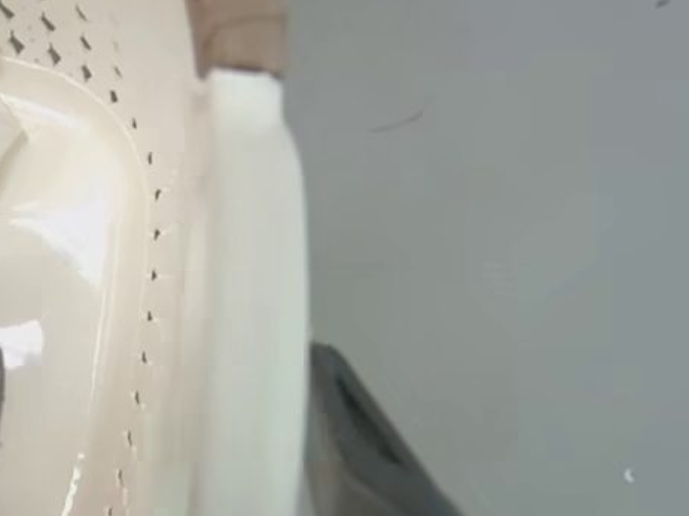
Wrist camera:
distance from camera to the spot at pixel <664, 501>?
a: 104.1 centimeters b: 42.0 centimeters c: 66.1 centimeters d: 26.6 centimeters
d
For this image, is the spot at pixel <621, 336> less than 20 centimeters away from the camera?
a: Yes b: No
b
Compute the norm of the vector from the spot at pixel <627, 371> to the spot at pixel <451, 155>.
a: 8.9 centimeters b: 21.5 centimeters c: 5.7 centimeters d: 13.8 centimeters
a
